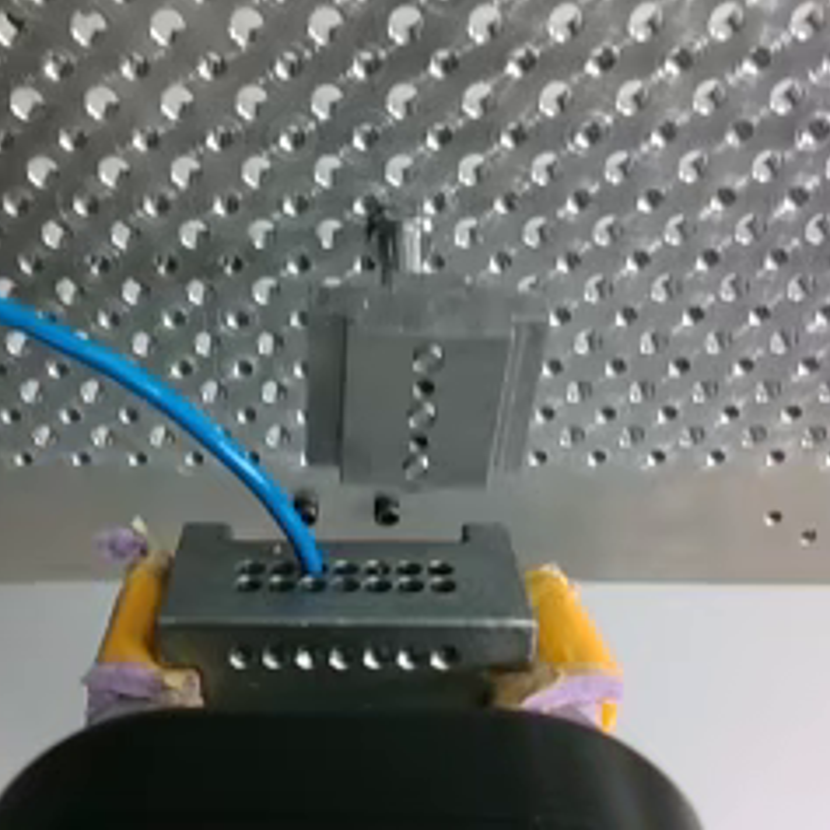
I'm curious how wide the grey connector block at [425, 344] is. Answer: I'd put it at 1.7 in.
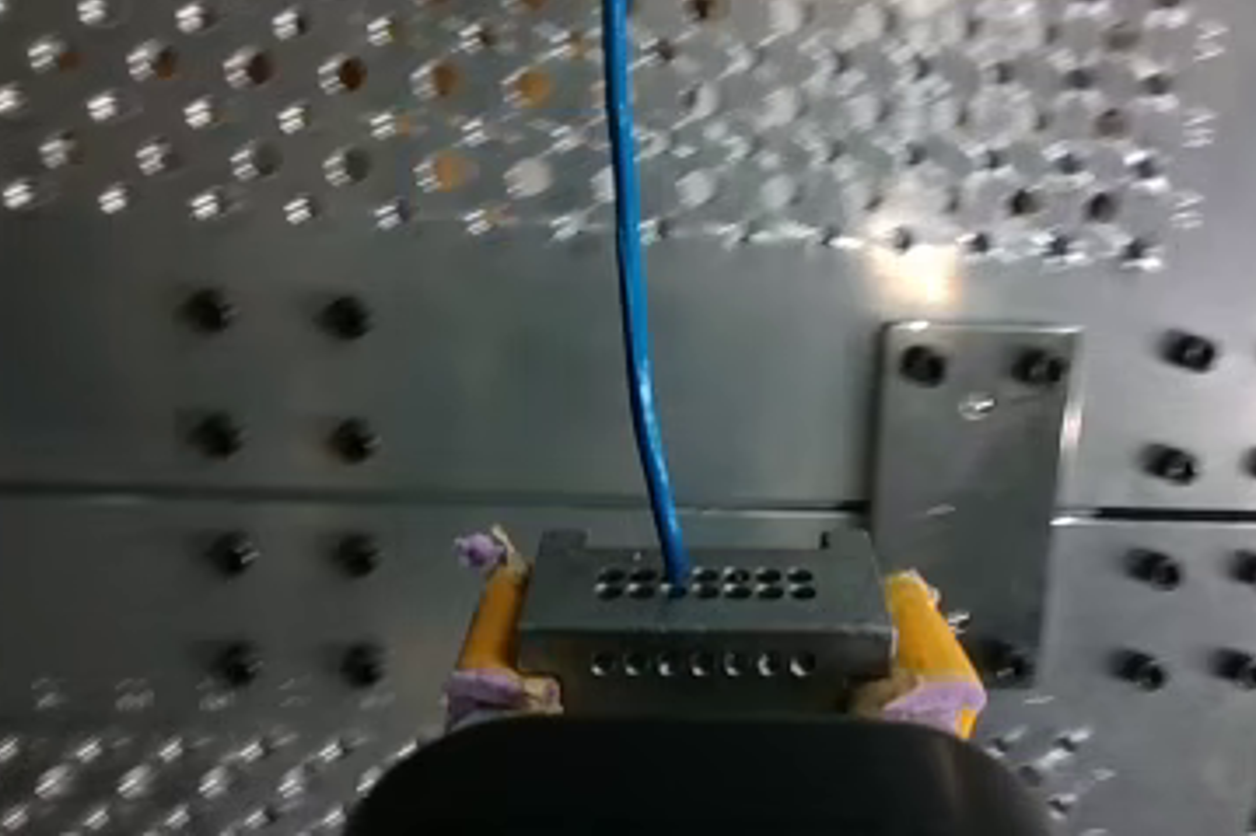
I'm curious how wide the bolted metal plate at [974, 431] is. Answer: I'd put it at 1.9 in.
